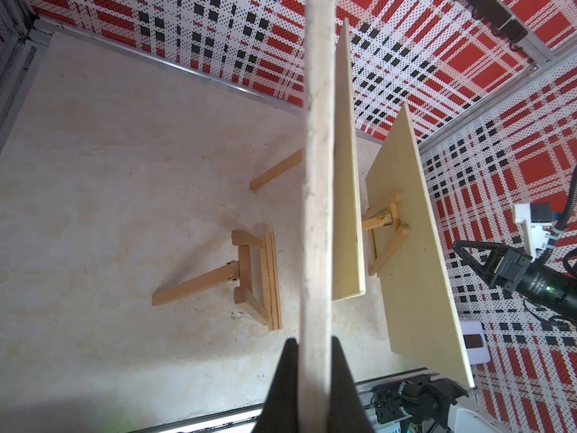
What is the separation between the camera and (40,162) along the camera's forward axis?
47.7 cm

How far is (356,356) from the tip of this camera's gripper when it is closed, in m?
0.59

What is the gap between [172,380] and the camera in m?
0.45

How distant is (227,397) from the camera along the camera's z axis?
471 millimetres

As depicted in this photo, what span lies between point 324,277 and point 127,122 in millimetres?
637

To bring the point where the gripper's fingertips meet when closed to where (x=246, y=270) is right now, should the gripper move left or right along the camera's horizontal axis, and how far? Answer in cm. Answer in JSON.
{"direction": "left", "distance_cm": 6.5}

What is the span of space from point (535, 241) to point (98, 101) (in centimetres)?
85.5

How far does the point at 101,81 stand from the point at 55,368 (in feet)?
1.70

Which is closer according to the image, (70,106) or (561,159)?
(70,106)

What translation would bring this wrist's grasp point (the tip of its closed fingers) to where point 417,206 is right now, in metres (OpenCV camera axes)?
(0.223, -0.066, 0.320)

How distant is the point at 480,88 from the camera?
0.72 metres

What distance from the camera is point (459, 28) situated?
1.859 ft

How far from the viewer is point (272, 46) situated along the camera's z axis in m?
0.64

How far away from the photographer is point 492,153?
73.5cm

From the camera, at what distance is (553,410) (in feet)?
1.79

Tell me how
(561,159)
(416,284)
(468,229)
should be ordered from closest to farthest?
(416,284) < (561,159) < (468,229)

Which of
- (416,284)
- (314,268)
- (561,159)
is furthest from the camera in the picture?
(561,159)

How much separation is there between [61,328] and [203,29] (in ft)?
2.09

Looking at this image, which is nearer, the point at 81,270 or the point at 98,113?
the point at 81,270

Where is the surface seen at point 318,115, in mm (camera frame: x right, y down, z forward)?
(8, -25, 65)

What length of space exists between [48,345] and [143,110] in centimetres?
44.3

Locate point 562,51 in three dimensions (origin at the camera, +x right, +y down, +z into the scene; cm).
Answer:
(73.3, -41.3, 57.9)

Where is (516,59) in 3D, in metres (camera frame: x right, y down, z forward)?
(0.645, -0.415, 0.625)

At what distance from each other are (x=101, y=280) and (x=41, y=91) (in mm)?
369

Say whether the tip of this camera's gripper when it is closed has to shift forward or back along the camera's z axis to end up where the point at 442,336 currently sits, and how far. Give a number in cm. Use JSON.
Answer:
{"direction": "forward", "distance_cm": 26.3}

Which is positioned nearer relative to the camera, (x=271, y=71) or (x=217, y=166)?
(x=217, y=166)

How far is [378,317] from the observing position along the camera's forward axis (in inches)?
25.72
